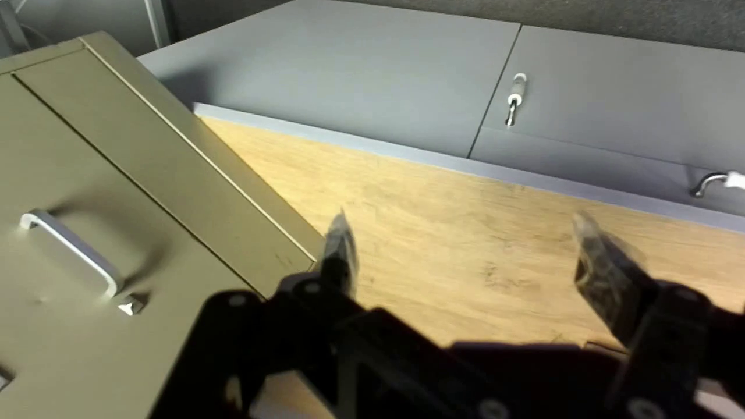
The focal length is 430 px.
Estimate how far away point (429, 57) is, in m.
0.830
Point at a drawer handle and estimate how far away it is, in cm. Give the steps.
Location: (37, 217)
Opposite edges: (26, 212), (118, 288)
Apparent size = sqrt((118 - 26)**2 + (288 - 212)**2) = 119 px
Real size ~ 9.3 cm
Distance from the camera = focal length * real size / apparent size = 430 * 9.3 / 119 = 33.6 cm
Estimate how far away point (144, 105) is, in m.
0.497
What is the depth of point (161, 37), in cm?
123.2
